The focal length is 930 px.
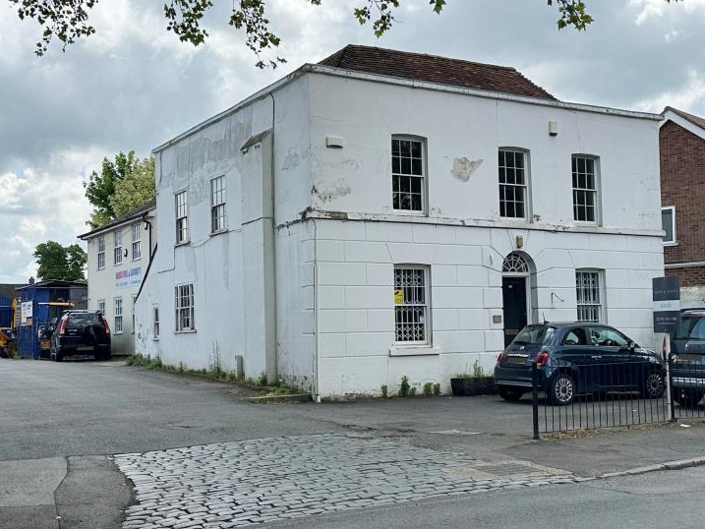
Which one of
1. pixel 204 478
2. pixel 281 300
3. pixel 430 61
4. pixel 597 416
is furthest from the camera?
pixel 430 61

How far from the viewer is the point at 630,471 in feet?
35.2

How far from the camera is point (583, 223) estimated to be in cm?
2297

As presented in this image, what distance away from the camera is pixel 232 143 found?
911 inches

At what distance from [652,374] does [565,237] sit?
17.3 feet

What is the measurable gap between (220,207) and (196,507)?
15.0 metres

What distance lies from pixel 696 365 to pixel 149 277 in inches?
709

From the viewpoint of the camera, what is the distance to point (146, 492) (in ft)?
33.1

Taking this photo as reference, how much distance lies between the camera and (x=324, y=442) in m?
13.3

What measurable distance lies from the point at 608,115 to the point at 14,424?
52.3ft

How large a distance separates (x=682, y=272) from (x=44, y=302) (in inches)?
1040

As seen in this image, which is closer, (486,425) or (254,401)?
(486,425)

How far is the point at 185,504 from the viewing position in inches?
371

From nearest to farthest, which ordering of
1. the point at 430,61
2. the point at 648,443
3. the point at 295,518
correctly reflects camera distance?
1. the point at 295,518
2. the point at 648,443
3. the point at 430,61

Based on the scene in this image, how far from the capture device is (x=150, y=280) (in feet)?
95.5

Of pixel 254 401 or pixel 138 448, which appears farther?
pixel 254 401

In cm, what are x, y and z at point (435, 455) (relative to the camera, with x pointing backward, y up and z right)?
(-1197, -246, 106)

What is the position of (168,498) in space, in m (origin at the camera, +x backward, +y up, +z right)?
(-9.77, -2.41, -1.89)

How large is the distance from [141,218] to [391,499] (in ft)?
88.8

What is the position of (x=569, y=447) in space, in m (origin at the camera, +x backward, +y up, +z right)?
(-12.46, -2.48, 2.93)

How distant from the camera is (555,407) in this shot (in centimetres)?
1712

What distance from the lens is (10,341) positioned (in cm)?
4412
